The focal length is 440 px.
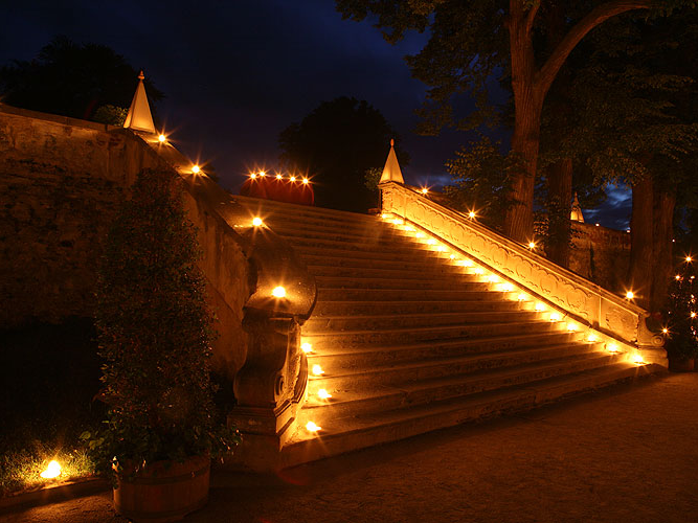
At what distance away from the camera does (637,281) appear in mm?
12601

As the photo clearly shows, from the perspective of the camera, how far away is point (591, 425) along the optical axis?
4763mm

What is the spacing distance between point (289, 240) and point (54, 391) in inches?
153

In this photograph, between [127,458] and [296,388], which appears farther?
[296,388]

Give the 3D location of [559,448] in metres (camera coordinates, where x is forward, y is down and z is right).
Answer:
(4.09, 1.75, 1.98)

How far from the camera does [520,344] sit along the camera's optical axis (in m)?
6.86

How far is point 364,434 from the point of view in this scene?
4067 millimetres

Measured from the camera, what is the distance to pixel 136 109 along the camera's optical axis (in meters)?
8.38

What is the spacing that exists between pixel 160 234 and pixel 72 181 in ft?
20.1

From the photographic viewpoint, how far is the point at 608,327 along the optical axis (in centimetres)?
798

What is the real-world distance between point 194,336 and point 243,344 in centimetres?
230

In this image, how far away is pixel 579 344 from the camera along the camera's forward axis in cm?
751

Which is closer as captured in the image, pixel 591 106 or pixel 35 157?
pixel 35 157

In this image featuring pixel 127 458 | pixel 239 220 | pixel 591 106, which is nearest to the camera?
pixel 127 458

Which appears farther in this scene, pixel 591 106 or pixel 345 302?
pixel 591 106

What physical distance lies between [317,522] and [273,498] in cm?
46

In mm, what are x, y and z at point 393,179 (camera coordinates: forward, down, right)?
(11854, -2201, 1216)

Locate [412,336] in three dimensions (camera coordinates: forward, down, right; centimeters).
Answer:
(606, 103, 88)

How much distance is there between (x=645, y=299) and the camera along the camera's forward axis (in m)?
11.9

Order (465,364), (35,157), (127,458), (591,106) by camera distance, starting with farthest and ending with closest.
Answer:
(591,106), (35,157), (465,364), (127,458)

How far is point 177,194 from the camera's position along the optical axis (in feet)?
10.6

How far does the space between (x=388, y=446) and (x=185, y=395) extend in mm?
2053

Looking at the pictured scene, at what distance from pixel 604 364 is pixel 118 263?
7431 millimetres
